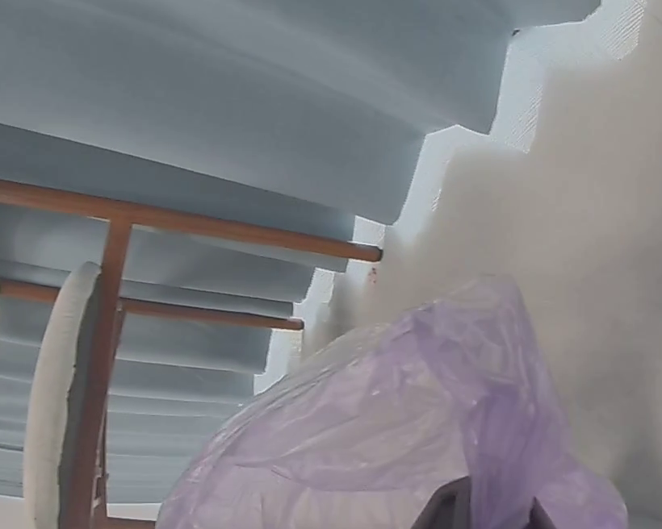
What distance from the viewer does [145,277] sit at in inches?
30.35

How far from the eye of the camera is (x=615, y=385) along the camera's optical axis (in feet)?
0.910

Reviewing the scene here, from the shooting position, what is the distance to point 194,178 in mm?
576

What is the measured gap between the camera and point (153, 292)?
2.635 feet

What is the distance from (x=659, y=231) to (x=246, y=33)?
1.372ft

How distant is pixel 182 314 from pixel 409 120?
1.863 ft

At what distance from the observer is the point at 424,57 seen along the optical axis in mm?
385

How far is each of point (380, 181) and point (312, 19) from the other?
0.866 feet

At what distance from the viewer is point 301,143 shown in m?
0.519

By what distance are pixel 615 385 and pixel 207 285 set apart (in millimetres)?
700

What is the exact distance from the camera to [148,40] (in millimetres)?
427

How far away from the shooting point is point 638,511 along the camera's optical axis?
0.235 meters

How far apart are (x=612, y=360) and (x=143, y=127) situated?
0.517 metres

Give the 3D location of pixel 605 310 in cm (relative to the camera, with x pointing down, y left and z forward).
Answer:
(3.9, -22.7, 29.8)

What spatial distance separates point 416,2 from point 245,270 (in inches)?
21.85

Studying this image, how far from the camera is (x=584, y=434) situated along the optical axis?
0.299 metres

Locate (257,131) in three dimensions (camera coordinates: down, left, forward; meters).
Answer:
(-0.152, 0.090, 0.496)

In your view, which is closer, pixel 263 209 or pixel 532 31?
pixel 532 31

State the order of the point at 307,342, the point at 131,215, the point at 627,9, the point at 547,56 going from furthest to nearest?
the point at 307,342
the point at 131,215
the point at 547,56
the point at 627,9

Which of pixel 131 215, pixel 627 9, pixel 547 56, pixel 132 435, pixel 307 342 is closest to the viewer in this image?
pixel 627 9

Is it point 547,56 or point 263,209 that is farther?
point 263,209

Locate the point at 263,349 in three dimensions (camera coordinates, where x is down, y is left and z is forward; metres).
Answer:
(0.203, 0.168, 1.046)

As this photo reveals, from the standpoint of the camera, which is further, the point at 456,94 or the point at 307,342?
the point at 307,342
